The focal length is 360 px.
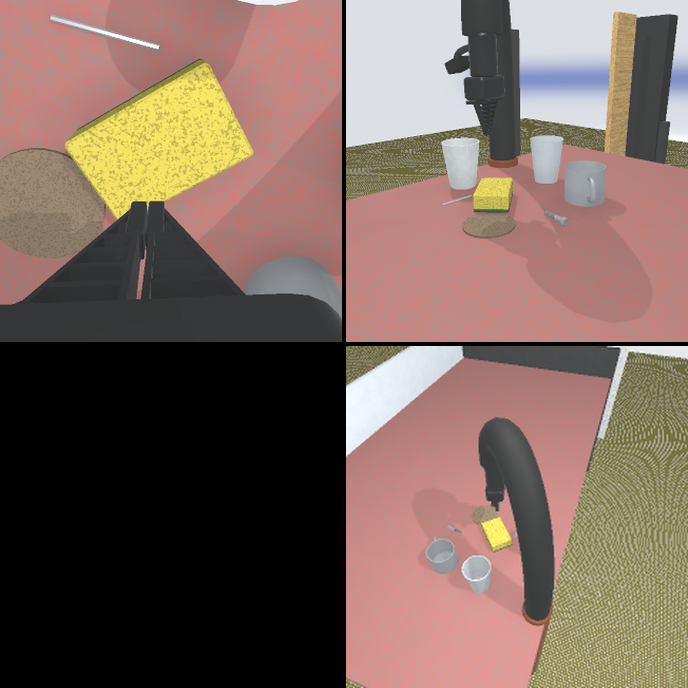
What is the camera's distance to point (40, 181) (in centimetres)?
29.2

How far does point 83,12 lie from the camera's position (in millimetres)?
251

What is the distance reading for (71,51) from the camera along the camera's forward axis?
260 millimetres

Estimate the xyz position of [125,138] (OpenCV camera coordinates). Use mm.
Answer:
(-30, -22, 244)

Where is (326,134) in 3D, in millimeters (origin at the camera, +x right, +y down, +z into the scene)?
(125, -29, 285)

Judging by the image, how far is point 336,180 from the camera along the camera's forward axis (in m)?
0.30

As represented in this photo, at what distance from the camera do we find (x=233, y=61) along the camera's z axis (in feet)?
0.86

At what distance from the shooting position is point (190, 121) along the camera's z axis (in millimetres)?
241

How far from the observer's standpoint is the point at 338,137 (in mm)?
286

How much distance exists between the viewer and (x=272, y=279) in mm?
308

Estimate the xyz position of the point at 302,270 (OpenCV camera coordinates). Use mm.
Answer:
(113, 86, 307)

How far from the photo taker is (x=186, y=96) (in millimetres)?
235
